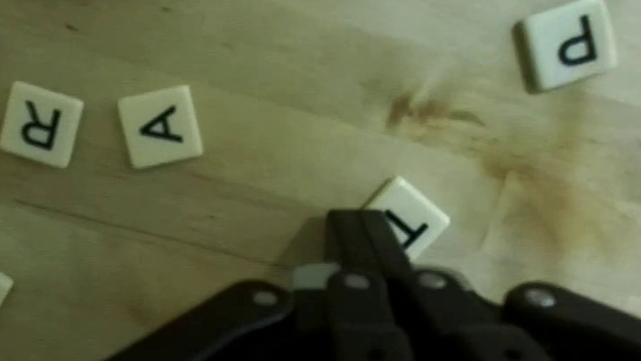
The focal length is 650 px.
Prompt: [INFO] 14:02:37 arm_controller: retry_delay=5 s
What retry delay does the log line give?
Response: The log line gives a retry delay of 5 s.

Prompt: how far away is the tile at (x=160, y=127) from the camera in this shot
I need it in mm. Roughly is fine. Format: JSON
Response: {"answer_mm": 165}

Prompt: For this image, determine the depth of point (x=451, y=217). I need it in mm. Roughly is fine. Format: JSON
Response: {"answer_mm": 179}

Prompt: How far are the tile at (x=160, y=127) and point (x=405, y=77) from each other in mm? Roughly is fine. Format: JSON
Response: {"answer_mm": 64}

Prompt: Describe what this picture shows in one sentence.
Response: A dark gripper reaches over a light wooden surface where several off-white letter tiles are scattered.

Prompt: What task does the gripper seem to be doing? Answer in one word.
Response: Grasping

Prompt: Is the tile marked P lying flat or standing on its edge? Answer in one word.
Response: Flat

